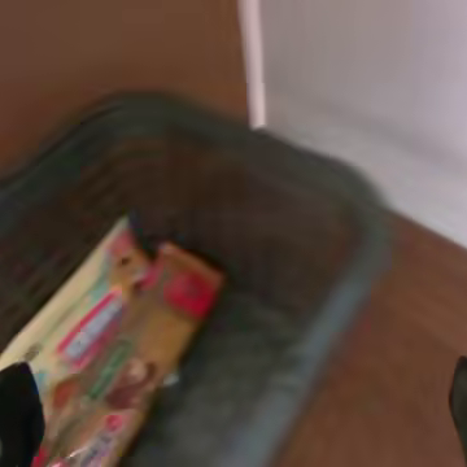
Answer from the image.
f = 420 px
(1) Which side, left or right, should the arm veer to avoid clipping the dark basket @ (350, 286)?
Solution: Left
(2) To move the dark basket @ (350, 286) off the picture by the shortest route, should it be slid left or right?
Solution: Right
